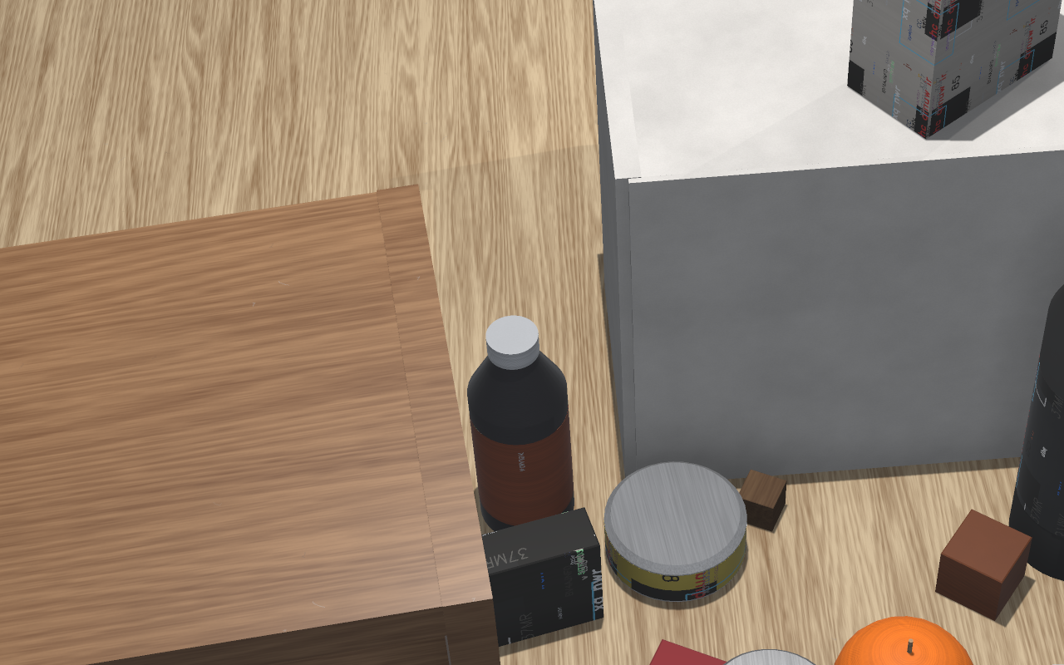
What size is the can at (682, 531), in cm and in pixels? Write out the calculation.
Actual size ~ 8.3 cm
Endpoints: (604, 531), (746, 531)
Size in pixels = 746 - 604 = 142 px
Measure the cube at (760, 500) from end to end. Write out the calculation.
Actual size ~ 3.1 cm
Endpoints: (753, 524), (769, 475)
Size in pixels = sqrt((769 - 753)**2 + (524 - 475)**2) = 52 px
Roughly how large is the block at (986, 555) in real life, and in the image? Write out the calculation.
Actual size ~ 5.3 cm
Endpoints: (963, 604), (1002, 524)
Size in pixels = sqrt((1002 - 963)**2 + (604 - 524)**2) = 89 px
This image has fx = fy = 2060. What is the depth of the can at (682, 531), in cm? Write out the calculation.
Distance = focal length * actual size / size in pixels = 2060 * 8.3 / 142 = 120.4 cm
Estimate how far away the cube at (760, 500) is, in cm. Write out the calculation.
Distance = focal length * actual size / size in pixels = 2060 * 3.1 / 52 = 122.8 cm
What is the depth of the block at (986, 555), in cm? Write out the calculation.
Distance = focal length * actual size / size in pixels = 2060 * 5.3 / 89 = 122.7 cm
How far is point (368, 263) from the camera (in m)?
0.844
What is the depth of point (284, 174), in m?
1.500
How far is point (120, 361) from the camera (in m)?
0.815
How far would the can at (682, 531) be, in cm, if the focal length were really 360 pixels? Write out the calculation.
Distance = focal length * actual size / size in pixels = 360 * 8.3 / 142 = 21.0 cm
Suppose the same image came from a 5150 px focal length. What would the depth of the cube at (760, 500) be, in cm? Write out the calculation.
Distance = focal length * actual size / size in pixels = 5150 * 3.1 / 52 = 307.0 cm
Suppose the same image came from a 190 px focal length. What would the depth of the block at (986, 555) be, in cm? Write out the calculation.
Distance = focal length * actual size / size in pixels = 190 * 5.3 / 89 = 11.3 cm
